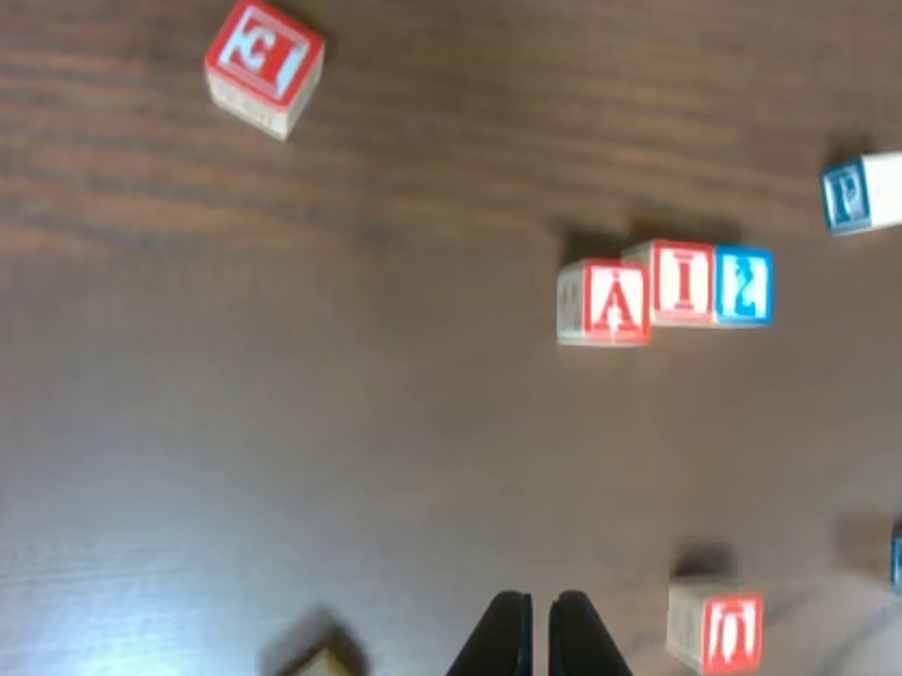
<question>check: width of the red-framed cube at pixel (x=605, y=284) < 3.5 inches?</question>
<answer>Yes.</answer>
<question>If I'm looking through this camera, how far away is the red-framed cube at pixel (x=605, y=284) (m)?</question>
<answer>Around 0.281 metres.</answer>
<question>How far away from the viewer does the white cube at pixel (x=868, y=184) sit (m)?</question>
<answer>It's 0.327 metres away.</answer>
